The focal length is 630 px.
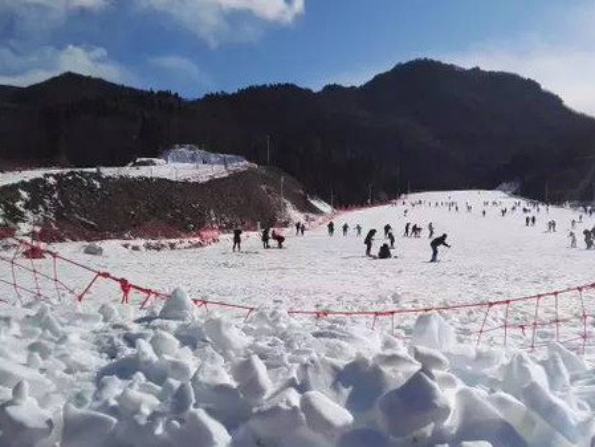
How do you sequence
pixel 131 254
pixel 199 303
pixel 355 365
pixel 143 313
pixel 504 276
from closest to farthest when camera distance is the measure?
pixel 355 365 → pixel 143 313 → pixel 199 303 → pixel 504 276 → pixel 131 254

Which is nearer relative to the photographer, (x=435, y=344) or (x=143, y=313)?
(x=435, y=344)

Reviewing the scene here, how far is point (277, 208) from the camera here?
2942 inches

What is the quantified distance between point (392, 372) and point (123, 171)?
2111 inches

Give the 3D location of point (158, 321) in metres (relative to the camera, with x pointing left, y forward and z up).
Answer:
(1.58, 7.16, -1.11)

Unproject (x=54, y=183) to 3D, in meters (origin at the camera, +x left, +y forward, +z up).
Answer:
(16.06, 41.88, 2.63)

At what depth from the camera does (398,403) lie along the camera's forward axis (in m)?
4.10

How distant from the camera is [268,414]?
13.6 feet

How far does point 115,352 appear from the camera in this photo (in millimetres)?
5973

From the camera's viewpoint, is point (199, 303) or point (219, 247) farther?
point (219, 247)

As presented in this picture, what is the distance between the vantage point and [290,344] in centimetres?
632

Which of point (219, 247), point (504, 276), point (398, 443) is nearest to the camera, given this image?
point (398, 443)

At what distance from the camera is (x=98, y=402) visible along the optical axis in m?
4.56

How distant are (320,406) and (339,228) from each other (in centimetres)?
5324

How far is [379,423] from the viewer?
416 cm

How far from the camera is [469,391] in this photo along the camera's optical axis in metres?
4.34

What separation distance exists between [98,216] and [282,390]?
130 ft

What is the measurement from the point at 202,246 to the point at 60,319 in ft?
98.8

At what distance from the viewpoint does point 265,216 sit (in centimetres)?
6849

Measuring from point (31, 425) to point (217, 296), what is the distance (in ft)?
35.3

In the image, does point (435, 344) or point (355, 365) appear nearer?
point (355, 365)

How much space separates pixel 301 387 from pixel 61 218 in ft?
121

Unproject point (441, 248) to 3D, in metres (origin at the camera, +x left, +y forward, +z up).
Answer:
(-8.15, 35.39, -1.42)
